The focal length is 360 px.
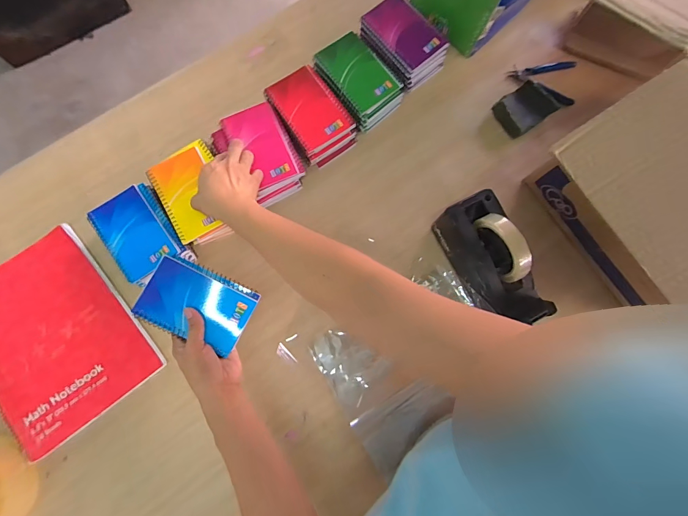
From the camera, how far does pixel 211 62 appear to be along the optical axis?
0.647 meters

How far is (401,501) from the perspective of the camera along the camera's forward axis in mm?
272

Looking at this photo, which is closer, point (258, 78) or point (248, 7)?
point (258, 78)

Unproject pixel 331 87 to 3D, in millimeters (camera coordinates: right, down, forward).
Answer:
(-21, -281, 587)

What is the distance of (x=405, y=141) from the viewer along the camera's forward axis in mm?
620

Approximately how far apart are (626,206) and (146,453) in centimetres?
69.2

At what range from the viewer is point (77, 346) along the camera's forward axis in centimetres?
53.5

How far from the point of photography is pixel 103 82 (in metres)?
1.657

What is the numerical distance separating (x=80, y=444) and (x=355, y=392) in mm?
406

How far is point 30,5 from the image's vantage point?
1.555 m

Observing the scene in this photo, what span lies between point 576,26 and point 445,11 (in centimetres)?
24.9

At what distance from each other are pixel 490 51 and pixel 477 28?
0.241 feet

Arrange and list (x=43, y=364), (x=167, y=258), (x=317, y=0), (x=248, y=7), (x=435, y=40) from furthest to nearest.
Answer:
(x=248, y=7) → (x=317, y=0) → (x=435, y=40) → (x=43, y=364) → (x=167, y=258)

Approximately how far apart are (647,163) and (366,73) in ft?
1.352

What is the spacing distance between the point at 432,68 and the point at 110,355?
27.56 inches

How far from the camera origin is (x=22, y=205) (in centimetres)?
58.4

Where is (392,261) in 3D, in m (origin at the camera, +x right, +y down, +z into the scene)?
(0.081, 0.005, 0.591)

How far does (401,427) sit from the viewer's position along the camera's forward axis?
0.531m

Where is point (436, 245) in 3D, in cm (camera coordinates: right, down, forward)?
(15.2, -2.1, 58.9)

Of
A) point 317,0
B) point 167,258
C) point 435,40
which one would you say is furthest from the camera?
point 317,0

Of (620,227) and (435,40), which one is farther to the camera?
(435,40)

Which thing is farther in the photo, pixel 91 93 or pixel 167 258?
pixel 91 93

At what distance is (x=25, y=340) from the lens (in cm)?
53.3
